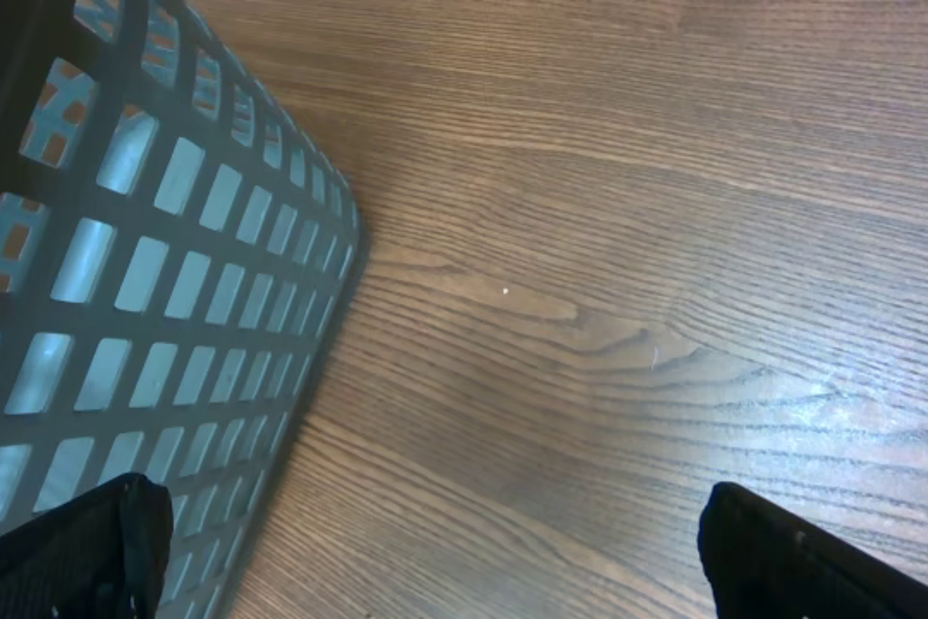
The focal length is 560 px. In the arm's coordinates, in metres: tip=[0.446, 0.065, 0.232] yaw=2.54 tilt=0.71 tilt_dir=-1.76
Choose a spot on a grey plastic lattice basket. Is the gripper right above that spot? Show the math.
Grey plastic lattice basket: pixel (124, 234)
Going straight down, the gripper lands at: (561, 443)
Gap right in the image ≈ -0.114 m
Gap up in the image ≈ 0.071 m
Image right, in the arm's axes = (cos(yaw), sin(yaw)) = (cos(2.54), sin(2.54)) = (-0.824, 0.566)
Image up, in the arm's axes = (-sin(yaw), cos(yaw)) = (-0.566, -0.824)
Move = gap right × image right + gap up × image up = -0.114 × (-0.824, 0.566) + 0.071 × (-0.566, -0.824) = (0.054, -0.123) m
New position = tip + move = (0.446, 0.065) + (0.054, -0.123) = (0.500, -0.058) m
Length of the move = √(0.054² + (-0.123)²) = 0.134 m
Lined up (within 0.02 m)? 0.134 ≥ 0.02, so no
